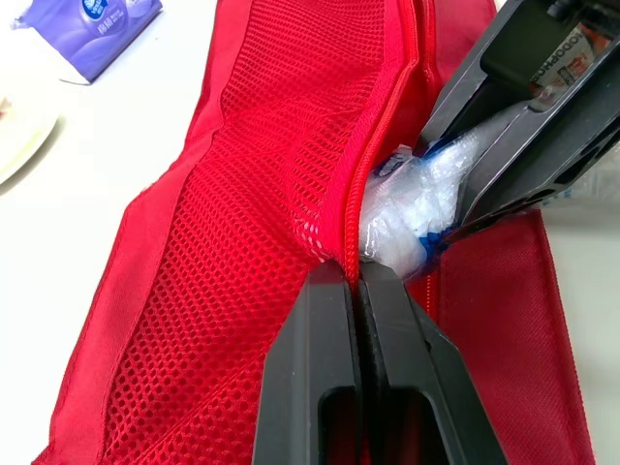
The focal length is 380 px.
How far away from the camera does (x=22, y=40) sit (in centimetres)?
33.7

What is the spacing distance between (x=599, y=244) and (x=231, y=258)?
129 mm

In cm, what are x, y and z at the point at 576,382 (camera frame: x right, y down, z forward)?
(8.3, 4.7, 11.8)

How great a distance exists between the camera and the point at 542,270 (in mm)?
138

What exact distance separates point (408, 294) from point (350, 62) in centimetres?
10.9

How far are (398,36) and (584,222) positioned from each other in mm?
96

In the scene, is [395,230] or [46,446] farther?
[46,446]

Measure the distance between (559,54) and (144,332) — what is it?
0.506 ft

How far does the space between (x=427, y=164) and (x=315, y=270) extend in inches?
2.03

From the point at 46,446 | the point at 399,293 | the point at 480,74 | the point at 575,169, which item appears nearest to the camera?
the point at 399,293

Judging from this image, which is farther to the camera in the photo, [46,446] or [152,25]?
[152,25]

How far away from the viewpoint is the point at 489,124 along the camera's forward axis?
115 millimetres

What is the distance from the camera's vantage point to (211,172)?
151 millimetres

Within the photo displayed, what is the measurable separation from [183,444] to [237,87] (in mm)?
145

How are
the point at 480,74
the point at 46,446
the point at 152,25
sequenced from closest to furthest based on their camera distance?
the point at 480,74, the point at 46,446, the point at 152,25

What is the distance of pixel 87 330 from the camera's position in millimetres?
159

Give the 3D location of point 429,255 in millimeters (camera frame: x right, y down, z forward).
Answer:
(32, 6, 106)

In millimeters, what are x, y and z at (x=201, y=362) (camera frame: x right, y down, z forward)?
(-33, 38, 111)

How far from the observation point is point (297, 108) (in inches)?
5.93

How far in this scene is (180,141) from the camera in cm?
22.4

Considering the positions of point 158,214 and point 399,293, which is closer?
point 399,293

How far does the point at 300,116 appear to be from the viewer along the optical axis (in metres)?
0.15

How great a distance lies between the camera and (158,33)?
14.49 inches
